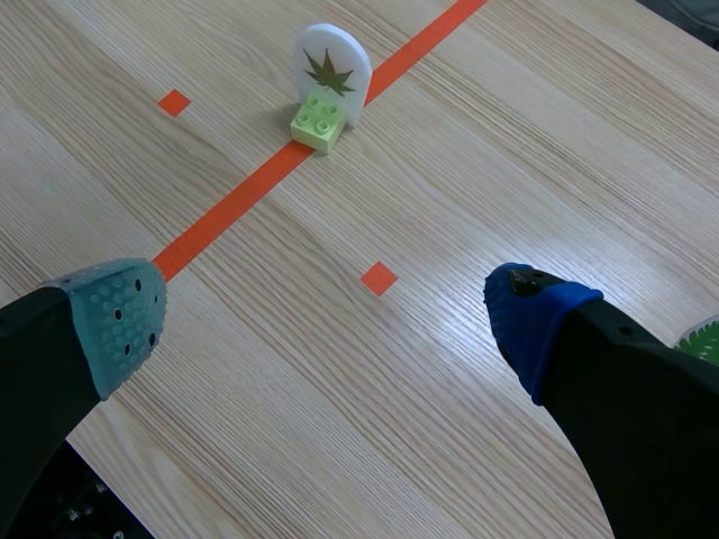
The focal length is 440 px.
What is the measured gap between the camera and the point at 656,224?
13.79 inches

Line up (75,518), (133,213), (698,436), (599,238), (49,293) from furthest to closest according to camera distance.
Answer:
(599,238) > (133,213) > (75,518) > (49,293) > (698,436)

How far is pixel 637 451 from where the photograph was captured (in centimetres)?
7.1

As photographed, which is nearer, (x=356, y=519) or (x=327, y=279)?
(x=356, y=519)

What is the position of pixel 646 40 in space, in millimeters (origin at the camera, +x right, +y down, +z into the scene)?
(268, -217, 415)

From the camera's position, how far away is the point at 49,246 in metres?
0.301

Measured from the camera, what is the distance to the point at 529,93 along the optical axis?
38.1 cm

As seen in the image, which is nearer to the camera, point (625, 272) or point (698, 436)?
point (698, 436)

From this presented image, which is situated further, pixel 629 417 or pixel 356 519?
pixel 356 519

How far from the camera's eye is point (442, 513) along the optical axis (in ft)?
0.883

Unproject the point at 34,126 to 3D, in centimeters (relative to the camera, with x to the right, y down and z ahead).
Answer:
(-25.3, -10.7, 33.0)

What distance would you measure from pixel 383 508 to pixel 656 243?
0.939 ft

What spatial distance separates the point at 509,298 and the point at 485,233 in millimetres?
239

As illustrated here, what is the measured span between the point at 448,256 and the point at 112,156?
26.3cm

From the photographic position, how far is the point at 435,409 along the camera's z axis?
0.289 metres

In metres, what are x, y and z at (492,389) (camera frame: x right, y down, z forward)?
(0.085, 0.082, 0.297)

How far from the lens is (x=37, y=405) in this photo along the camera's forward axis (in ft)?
0.254

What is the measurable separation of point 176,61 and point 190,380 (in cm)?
26.0

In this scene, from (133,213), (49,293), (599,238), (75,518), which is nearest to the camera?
(49,293)

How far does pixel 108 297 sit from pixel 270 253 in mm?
222

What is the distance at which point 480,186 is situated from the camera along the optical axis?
13.66 inches

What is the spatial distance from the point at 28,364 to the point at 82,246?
0.269 meters

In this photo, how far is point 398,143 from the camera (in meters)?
0.353
